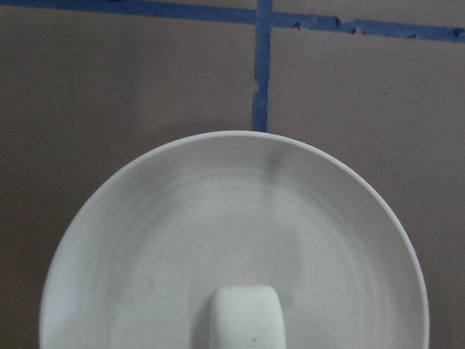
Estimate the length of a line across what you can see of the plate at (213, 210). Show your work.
Real span ≈ 18.1 cm
Edges: (62, 239), (408, 239)
Span in pixels = 408 - 62 = 346 px
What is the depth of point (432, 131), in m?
0.216
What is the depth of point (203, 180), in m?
0.196
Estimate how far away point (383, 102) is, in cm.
21.6
